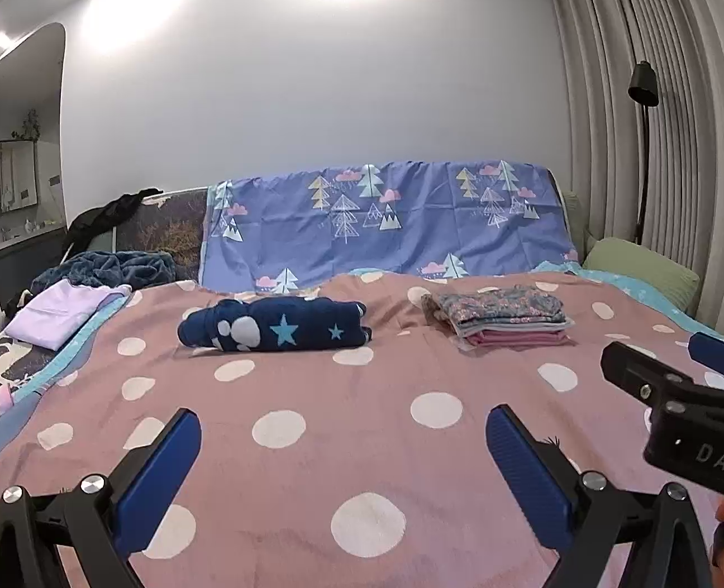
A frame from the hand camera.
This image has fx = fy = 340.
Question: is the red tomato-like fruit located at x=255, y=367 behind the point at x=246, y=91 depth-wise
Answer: This photo doesn't show any red tomato-like fruit.

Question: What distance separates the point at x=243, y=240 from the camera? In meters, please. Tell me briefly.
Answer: About 1.24 m.

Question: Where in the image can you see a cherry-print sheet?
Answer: I can't answer that: there isn't a cherry-print sheet in the photo.

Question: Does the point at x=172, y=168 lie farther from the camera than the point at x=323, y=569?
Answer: Yes

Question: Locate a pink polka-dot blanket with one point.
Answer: x=366, y=440

